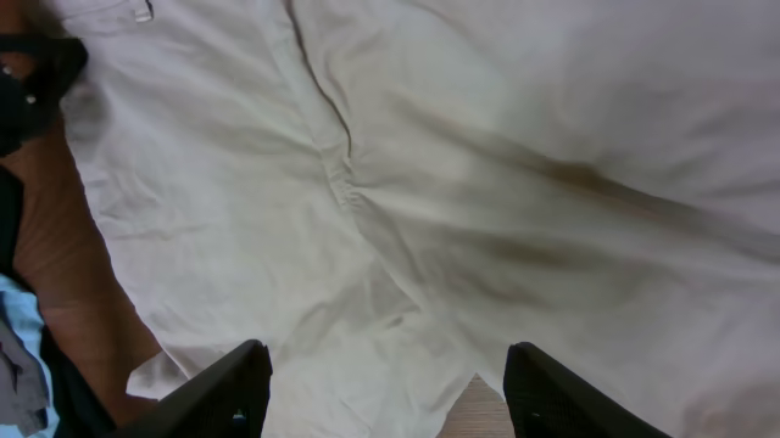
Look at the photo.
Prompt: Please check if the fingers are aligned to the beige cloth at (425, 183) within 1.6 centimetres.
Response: Nope

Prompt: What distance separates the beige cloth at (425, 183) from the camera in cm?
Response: 24.6

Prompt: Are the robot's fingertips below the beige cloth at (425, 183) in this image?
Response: Yep

